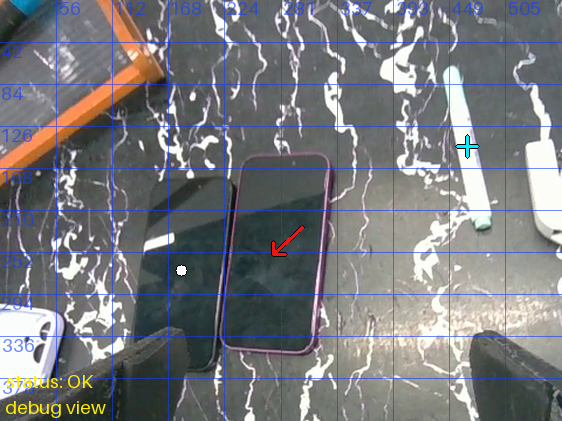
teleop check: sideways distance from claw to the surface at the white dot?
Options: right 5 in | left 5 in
left 5 in
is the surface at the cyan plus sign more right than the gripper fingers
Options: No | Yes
Yes
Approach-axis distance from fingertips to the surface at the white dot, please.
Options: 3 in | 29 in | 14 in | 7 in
7 in
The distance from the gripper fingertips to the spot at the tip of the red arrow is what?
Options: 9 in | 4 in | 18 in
9 in
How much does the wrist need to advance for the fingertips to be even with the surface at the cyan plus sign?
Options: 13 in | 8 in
8 in
